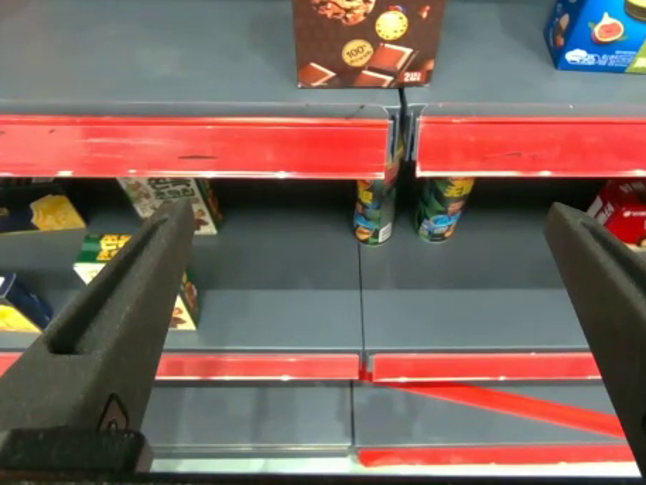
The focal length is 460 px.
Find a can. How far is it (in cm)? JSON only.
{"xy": [444, 194], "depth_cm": 62.0}
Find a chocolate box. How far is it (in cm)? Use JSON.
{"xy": [368, 17], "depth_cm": 27.8}
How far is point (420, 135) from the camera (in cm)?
30.4
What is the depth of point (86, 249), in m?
0.53
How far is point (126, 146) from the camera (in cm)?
31.1
